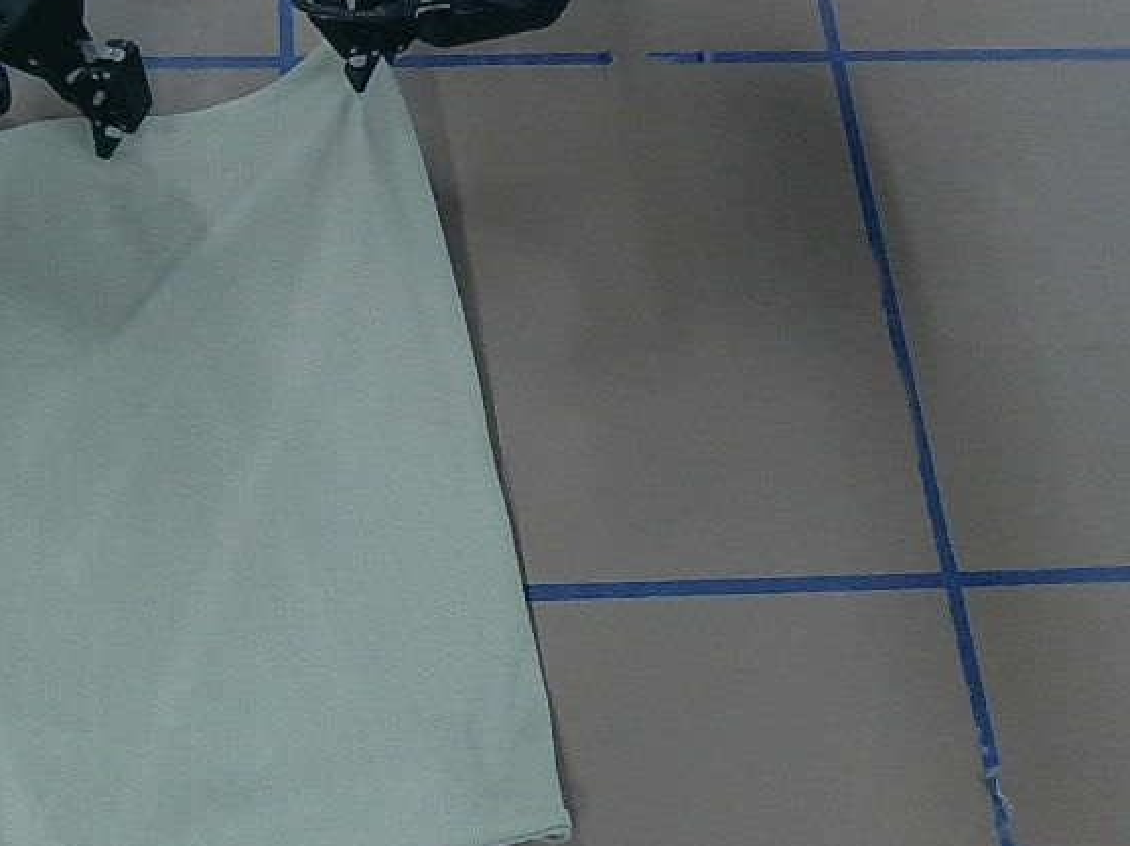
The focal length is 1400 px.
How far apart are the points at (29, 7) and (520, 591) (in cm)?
44.1
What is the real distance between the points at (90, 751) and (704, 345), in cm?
46.3
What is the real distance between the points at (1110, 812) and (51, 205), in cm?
75.1
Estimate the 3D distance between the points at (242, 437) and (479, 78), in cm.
32.6
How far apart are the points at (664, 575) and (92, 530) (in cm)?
34.7
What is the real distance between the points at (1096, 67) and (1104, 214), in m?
0.129
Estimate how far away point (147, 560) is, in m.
0.832
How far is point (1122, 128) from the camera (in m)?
1.013
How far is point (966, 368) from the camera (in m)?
0.921
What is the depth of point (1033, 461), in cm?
89.6
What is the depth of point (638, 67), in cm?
101.2
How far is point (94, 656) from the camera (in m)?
0.809
